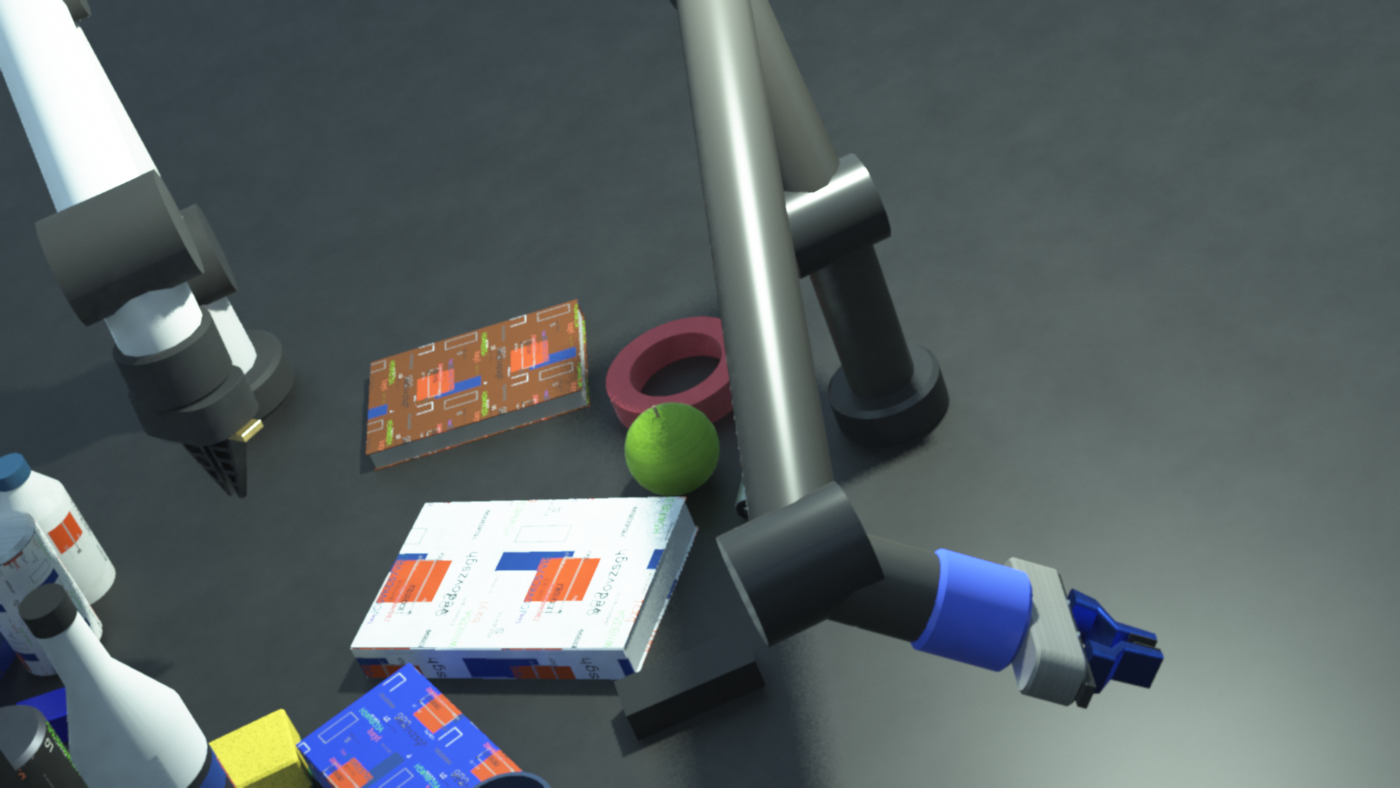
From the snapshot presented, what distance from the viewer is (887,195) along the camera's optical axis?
210.1cm

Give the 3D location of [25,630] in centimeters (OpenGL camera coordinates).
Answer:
(-51.1, -17.9, -192.1)

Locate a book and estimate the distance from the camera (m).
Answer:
[528, 589], 1.808 m

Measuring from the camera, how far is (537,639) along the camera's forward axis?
1.764 m

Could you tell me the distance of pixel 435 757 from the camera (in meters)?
1.697

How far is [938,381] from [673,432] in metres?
0.197

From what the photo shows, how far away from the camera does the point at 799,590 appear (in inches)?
52.19

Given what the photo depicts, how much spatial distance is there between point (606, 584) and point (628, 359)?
0.870 ft

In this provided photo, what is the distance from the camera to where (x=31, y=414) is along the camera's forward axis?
2.257 meters

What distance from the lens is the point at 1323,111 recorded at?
6.564 feet

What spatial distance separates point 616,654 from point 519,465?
28.2cm

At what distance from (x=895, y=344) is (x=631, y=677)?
0.315 meters

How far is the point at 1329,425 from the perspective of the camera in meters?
1.725

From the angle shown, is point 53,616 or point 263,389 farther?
point 263,389

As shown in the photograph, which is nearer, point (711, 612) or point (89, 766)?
point (89, 766)

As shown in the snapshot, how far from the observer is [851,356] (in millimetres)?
1824

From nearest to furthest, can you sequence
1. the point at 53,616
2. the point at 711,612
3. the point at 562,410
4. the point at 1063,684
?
1. the point at 1063,684
2. the point at 53,616
3. the point at 711,612
4. the point at 562,410

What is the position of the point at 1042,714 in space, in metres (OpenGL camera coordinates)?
(0.217, -0.203, -1.606)
